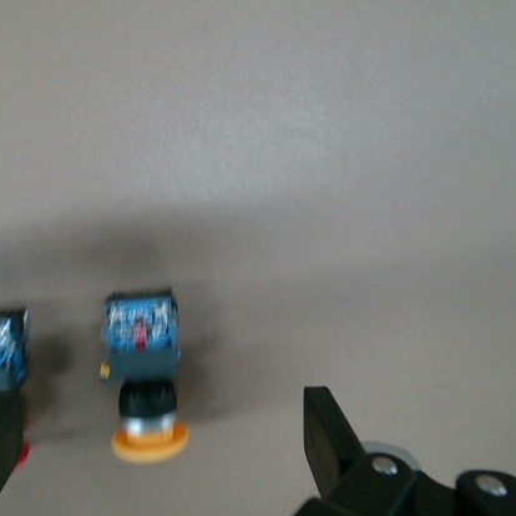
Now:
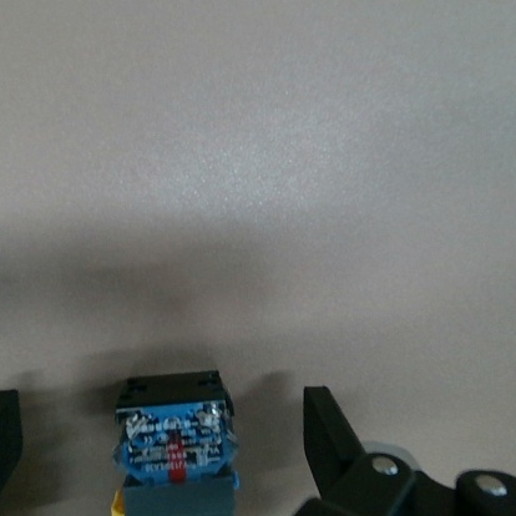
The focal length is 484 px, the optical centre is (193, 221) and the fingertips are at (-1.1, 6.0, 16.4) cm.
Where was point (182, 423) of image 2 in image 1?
[144, 313]
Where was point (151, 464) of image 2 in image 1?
[125, 338]
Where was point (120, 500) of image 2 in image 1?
[106, 360]
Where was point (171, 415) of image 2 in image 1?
[137, 308]
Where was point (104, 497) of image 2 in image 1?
[95, 366]
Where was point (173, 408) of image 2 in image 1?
[139, 303]
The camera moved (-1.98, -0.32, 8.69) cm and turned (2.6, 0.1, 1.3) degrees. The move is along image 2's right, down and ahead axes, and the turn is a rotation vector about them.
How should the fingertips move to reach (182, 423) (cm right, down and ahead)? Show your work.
Match in image 1: (144, 313)
Lens distortion: small
With the camera's turn undone = (144, 313) rotated by (-2.6, -0.1, -1.3) degrees = (145, 337)
Disparity in y = 337 - 423 = -86 px
Pixels from centre = 337 - 221 = 116 px
Depth = (focal length × move down - pixels from centre × move ahead) / disparity = (484 × (-0.32) - 116 × 8.69) / (-86) = (-154.88 - 1008.04) / (-86) = -1162.92 / (-86) = 13.5 cm
Right of the camera = (x - centre x) × depth / focal length = (182 - 193) × 13.5 / 484 = -0.3 cm
Down from the camera = (y - centre y) × depth / focal length = (423 - 221) × 13.5 / 484 = 5.6 cm
Offset = (right, down, depth) - fingertips = (-0.3, 5.6, 13.5) - (-1.1, 6.0, 16.4) = (0.8, -0.4, -2.9) cm
If I closed now, would that point be between the fingertips? maybe
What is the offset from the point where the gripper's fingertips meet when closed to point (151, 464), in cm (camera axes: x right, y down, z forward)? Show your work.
Match in image 1: (125, 338)
Lens distortion: small
With the camera's turn undone = (125, 338) rotated by (-2.6, -0.1, -1.3) degrees = (126, 363)
Disparity in y = 363 - 464 = -101 px
Pixels from centre = 363 - 221 = 142 px
Depth = (focal length × move down - pixels from centre × move ahead) / disparity = (484 × (-0.32) - 142 × 8.69) / (-101) = (-154.88 - 1233.98) / (-101) = -1388.86 / (-101) = 13.8 cm
Right of the camera = (x - centre x) × depth / focal length = (151 - 193) × 13.8 / 484 = -1.2 cm
Down from the camera = (y - centre y) × depth / focal length = (464 - 221) × 13.8 / 484 = 6.9 cm
Offset = (right, down, depth) - fingertips = (-1.2, 6.9, 13.8) - (-1.1, 6.0, 16.4) = (-0.1, 0.9, -2.6) cm
If I closed now, would that point be between the fingertips? maybe
